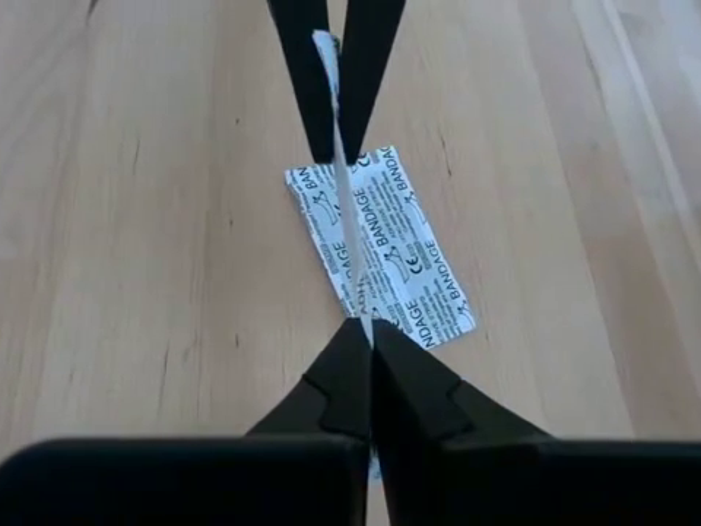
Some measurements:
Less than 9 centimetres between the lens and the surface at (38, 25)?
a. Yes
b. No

b

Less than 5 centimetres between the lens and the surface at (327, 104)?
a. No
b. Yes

a

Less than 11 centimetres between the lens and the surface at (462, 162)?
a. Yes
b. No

b

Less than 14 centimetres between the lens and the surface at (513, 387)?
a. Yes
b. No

b

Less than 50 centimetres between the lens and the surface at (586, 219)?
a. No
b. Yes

b

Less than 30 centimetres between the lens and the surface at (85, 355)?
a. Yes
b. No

a

